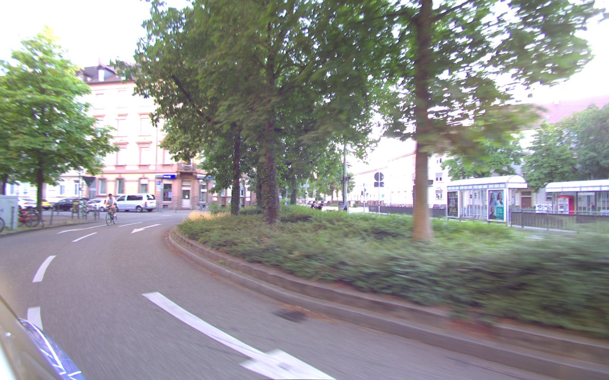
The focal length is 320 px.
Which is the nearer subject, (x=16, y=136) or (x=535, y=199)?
(x=16, y=136)

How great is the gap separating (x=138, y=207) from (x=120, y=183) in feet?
32.4

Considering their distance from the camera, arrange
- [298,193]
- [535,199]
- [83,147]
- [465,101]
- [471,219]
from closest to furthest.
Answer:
[465,101]
[471,219]
[83,147]
[298,193]
[535,199]

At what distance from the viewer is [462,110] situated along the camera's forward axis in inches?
214

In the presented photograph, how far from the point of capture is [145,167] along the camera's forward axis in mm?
39289

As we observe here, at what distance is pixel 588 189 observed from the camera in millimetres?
21366

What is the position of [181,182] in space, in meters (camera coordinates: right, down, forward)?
(-14.35, -0.78, 38.42)

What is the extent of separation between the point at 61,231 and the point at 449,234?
1610 cm

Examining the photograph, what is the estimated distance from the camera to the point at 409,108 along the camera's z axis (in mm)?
5190

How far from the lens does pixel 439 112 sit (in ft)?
18.2

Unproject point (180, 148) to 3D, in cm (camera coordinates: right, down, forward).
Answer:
(-584, -196, 1554)

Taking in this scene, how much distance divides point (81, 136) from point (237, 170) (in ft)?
30.0

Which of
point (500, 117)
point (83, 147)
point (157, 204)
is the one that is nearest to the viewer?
point (500, 117)

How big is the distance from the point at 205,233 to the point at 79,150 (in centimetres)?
1283

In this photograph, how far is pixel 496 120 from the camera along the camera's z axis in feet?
20.8

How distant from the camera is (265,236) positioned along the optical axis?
25.6ft

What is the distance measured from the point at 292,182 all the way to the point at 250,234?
13.7 meters

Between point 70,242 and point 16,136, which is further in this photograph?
point 16,136

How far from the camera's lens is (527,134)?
6.26 m

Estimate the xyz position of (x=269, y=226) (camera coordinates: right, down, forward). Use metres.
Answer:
(-0.96, 1.15, 9.97)

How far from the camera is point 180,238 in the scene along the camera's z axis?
10609mm

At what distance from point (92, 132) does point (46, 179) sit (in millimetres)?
3688

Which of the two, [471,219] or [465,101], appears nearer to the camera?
[465,101]
